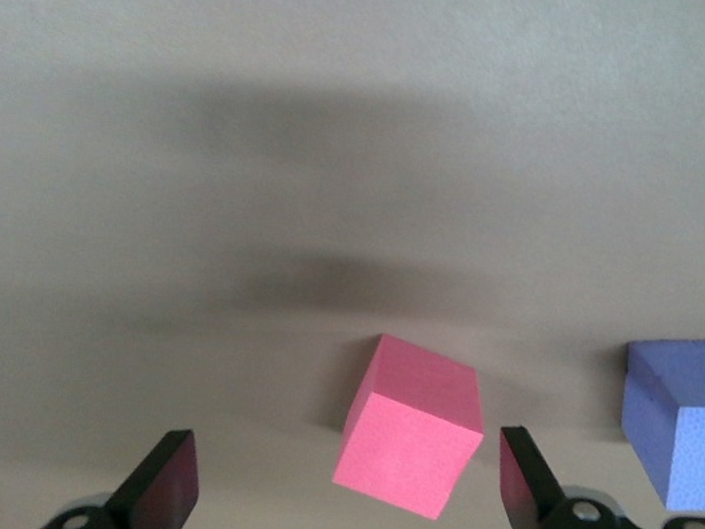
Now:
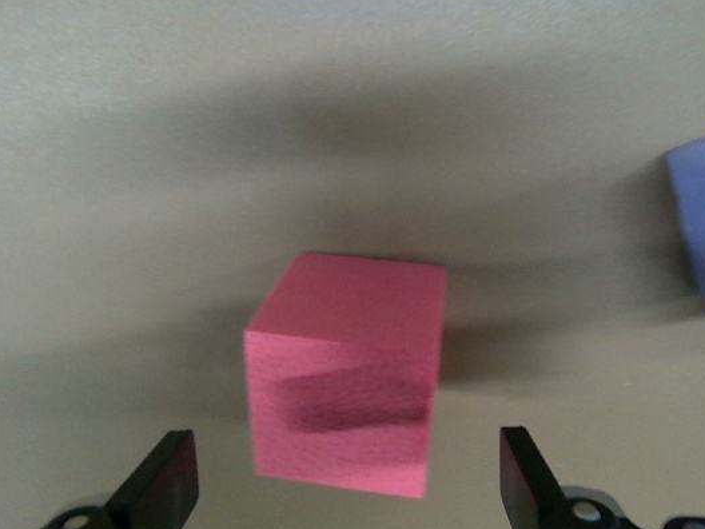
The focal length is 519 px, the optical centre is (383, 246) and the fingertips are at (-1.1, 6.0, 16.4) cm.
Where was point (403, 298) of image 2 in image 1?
[455, 389]
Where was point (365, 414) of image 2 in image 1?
[422, 460]
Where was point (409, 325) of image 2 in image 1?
[462, 410]
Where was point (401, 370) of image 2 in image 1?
[456, 439]
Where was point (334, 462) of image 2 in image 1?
[389, 485]
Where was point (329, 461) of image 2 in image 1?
[386, 483]
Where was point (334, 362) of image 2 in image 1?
[415, 424]
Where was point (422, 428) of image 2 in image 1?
[455, 476]
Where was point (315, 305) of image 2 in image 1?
[404, 381]
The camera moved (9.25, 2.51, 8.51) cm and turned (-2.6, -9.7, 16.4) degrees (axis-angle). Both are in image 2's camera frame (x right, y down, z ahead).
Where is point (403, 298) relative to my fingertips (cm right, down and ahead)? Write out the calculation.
In image 1: (455, 389)
Lens distortion: small
Without the rotation = (455, 389) rotated by (2.6, 9.7, -16.4) degrees = (581, 330)
Shift in x = 581 - 403 = 178 px
Pixels from centre = 581 - 383 = 198 px
Depth = (focal length * move right - pixels from centre * move ahead) / shift = (519 * 9.25 - 198 * 8.51) / 178 = (4800.75 - 1684.98) / 178 = 3115.77 / 178 = 17.5 cm
Right of the camera = (x - centre x) * depth / focal length = (403 - 383) * 17.5 / 519 = 0.7 cm
Down from the camera = (y - centre y) * depth / focal length = (298 - 246) * 17.5 / 519 = 1.8 cm
From the fingertips = (right, down, depth) - fingertips = (0.7, 1.8, 17.5) - (-1.1, 6.0, 16.4) = (1.8, -4.2, 1.1) cm
Would the fingertips close on that exact spot? no
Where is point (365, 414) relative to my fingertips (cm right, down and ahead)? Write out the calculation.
In image 1: (422, 460)
Lens distortion: small
Without the rotation = (422, 460) rotated by (2.6, 9.7, -16.4) degrees = (567, 408)
Shift in x = 567 - 365 = 202 px
Pixels from centre = 567 - 383 = 184 px
Depth = (focal length * move right - pixels from centre * move ahead) / shift = (519 * 9.25 - 184 * 8.51) / 202 = (4800.75 - 1565.84) / 202 = 3234.91 / 202 = 16.0 cm
Right of the camera = (x - centre x) * depth / focal length = (365 - 383) * 16.0 / 519 = -0.6 cm
Down from the camera = (y - centre y) * depth / focal length = (414 - 246) * 16.0 / 519 = 5.2 cm
From the fingertips = (right, down, depth) - fingertips = (-0.6, 5.2, 16.0) - (-1.1, 6.0, 16.4) = (0.5, -0.8, -0.4) cm
Would the fingertips close on that exact spot? yes
